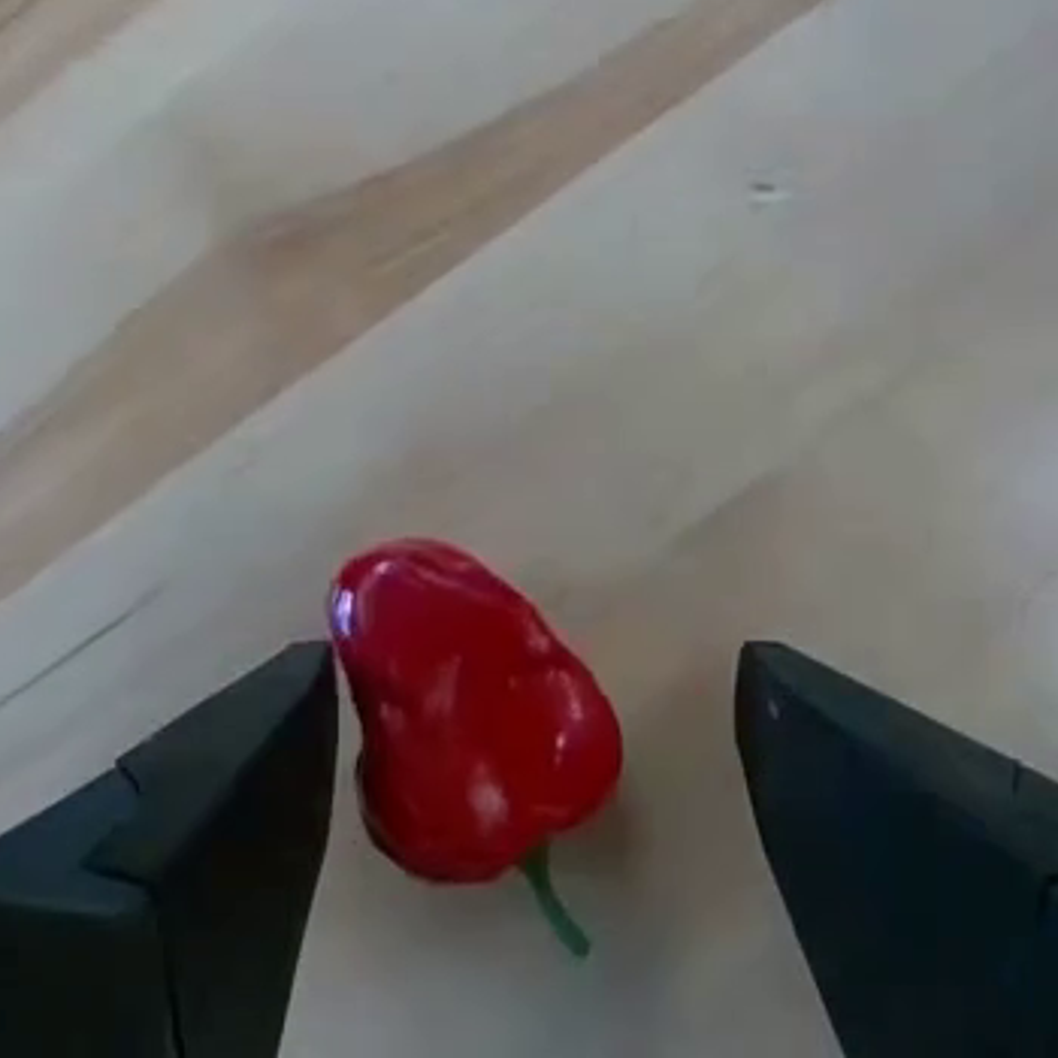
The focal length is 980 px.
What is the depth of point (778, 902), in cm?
10.4
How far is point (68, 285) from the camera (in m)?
0.124
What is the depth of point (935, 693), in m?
0.104
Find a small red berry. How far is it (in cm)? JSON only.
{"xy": [476, 720], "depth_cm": 9.5}
